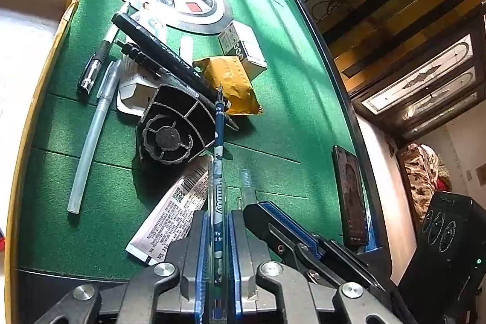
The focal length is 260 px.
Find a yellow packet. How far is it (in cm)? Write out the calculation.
Location: (220, 70)
Edge pixels: (213, 57), (251, 114)
Apparent size = sqrt((251 - 213)^2 + (114 - 57)^2) = 69 px
True size: about 7.7 cm
Depth = focal length * true size / apparent size = 260 * 7.7 / 69 = 29.0 cm
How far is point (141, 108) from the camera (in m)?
0.225
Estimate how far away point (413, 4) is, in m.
1.065
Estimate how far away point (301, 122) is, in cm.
38.1
